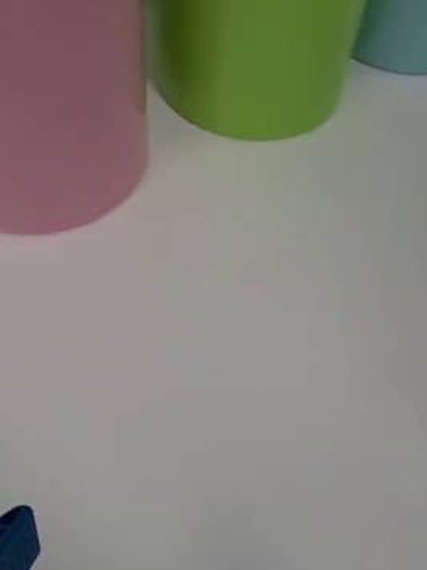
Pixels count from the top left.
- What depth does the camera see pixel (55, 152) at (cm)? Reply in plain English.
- Seen from the camera, pixel (55, 152) lies at a depth of 35.9 cm.
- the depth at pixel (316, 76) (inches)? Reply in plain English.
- Measured from the camera, pixel (316, 76) is 17.0 in away.
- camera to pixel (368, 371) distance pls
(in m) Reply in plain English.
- The camera is separated from pixel (368, 371) by 0.347 m.
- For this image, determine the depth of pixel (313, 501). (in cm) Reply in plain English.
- The distance from the camera to pixel (313, 501) is 30.4 cm.
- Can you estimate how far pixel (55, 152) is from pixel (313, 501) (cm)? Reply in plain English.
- Measured in 3D, the distance from pixel (313, 501) to pixel (55, 152) is 23.0 cm.
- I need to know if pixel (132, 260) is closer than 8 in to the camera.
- No.
